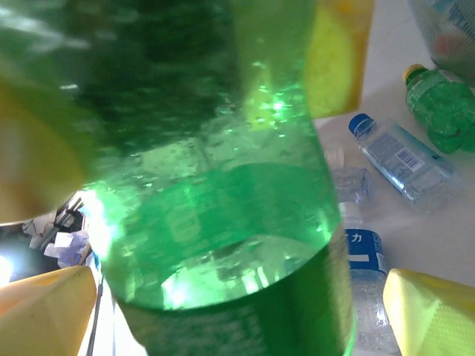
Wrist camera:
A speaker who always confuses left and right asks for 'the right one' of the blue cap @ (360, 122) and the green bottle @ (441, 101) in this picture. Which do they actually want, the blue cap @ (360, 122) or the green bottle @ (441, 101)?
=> The blue cap.
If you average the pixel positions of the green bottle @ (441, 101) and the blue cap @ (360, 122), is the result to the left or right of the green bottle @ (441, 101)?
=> Left.
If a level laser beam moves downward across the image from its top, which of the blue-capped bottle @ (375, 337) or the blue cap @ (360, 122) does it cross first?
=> The blue cap.
